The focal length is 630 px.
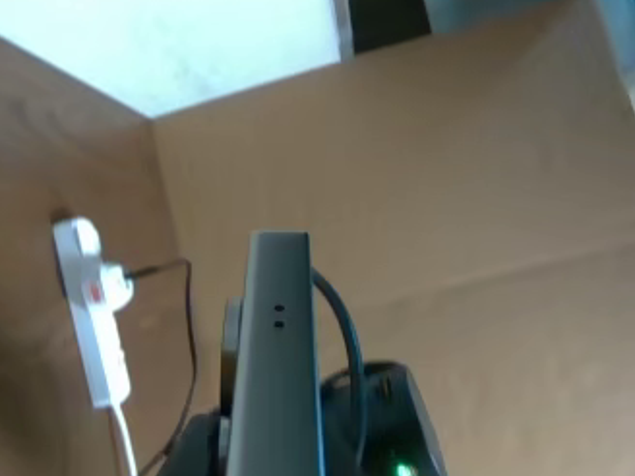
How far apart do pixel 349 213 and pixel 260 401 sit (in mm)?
986

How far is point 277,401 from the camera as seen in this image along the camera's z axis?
8.2 centimetres

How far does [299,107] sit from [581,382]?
631 mm

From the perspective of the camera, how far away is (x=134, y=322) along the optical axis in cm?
84.4

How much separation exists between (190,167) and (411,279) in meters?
0.43

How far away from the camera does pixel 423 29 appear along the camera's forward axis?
105.7 centimetres

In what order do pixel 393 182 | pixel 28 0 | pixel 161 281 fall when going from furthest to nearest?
pixel 393 182 > pixel 161 281 > pixel 28 0

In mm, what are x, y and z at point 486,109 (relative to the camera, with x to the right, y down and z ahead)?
(271, -209, 1036)

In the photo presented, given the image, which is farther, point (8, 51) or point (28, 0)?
point (8, 51)

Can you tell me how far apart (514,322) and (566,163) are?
0.862ft

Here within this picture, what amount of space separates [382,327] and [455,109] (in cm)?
37.8

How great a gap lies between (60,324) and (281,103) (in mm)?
581

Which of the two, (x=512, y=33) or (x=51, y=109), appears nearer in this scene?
(x=51, y=109)

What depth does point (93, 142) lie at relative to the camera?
86.6 centimetres

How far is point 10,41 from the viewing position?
69.5cm

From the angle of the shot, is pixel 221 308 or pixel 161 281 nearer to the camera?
pixel 161 281

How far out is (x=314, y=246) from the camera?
107.1 centimetres

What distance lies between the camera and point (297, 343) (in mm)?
92

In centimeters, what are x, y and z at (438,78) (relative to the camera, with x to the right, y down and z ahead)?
(19.7, -26.4, 104.9)

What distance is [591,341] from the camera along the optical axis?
1.00m

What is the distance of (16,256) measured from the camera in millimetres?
601

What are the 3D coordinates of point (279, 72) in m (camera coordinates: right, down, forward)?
(-0.066, -0.281, 1.059)

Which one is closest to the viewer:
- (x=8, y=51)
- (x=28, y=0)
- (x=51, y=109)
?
(x=28, y=0)
